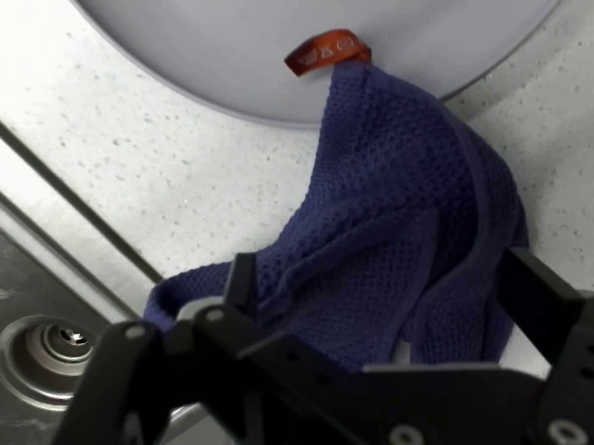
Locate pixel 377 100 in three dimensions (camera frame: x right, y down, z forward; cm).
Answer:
(3.5, -5.4, 19.7)

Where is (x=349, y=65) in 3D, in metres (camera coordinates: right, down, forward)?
(0.022, -0.067, 0.193)

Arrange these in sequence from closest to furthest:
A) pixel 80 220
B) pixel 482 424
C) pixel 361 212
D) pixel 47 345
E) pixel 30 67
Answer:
pixel 482 424, pixel 361 212, pixel 30 67, pixel 80 220, pixel 47 345

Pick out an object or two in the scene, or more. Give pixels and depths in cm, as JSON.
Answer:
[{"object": "cloth", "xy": [389, 186], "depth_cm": 20.3}, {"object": "grey plate", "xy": [203, 50], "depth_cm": 21.3}]

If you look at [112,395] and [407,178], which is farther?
[407,178]

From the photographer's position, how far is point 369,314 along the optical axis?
0.22m

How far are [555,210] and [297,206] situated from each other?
0.15 metres

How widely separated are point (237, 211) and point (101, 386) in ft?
0.56

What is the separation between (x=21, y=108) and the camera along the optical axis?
8.96 inches

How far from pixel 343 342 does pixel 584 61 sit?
0.19 m

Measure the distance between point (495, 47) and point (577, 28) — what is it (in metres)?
0.05

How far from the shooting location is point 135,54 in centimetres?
20.7

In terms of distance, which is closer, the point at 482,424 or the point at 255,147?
the point at 482,424

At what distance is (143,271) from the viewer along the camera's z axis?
0.27m

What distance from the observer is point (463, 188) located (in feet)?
0.65

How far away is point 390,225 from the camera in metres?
0.20

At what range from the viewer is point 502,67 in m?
0.23

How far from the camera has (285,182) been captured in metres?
0.25
